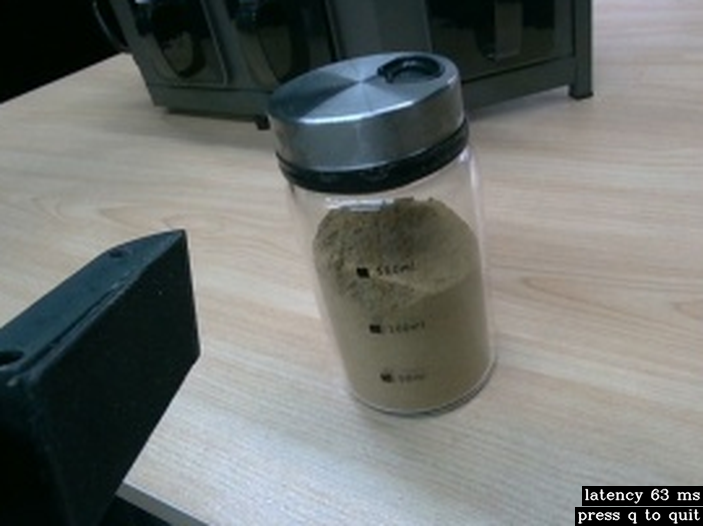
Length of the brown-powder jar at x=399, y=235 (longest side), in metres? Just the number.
0.112
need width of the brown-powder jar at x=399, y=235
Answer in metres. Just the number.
0.050
